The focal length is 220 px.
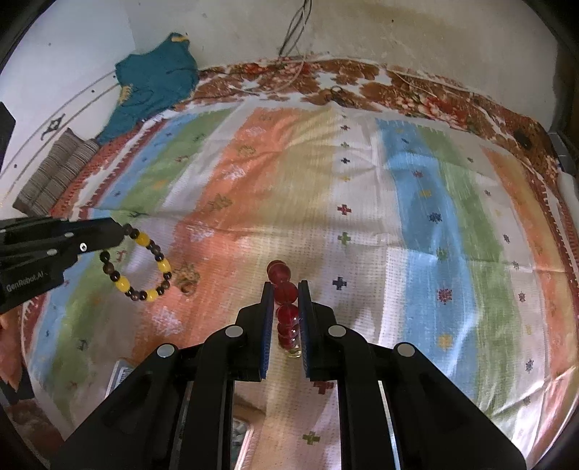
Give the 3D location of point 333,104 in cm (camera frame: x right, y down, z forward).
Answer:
(11.4, -34.4, 49.9)

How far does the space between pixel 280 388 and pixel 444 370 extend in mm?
186

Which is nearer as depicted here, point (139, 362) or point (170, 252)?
point (139, 362)

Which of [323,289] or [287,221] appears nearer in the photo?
[323,289]

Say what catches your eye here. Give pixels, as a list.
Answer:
- yellow-and-brown bead bracelet (139, 266)

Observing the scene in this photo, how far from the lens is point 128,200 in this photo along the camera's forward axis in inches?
13.83

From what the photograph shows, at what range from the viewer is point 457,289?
0.220 metres

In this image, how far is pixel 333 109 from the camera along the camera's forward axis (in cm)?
47.1

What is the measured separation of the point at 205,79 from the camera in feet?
2.223

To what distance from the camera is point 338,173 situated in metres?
0.347

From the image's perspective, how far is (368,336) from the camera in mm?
206

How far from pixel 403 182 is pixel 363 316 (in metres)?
0.239

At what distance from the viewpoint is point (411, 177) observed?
13.33 inches

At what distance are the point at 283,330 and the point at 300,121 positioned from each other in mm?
460

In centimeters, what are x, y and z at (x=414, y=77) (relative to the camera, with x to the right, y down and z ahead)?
(45.0, -57.2, 55.0)

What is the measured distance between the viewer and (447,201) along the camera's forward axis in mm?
301

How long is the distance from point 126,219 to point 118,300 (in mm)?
150

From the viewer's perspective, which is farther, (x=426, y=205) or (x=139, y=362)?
(x=426, y=205)
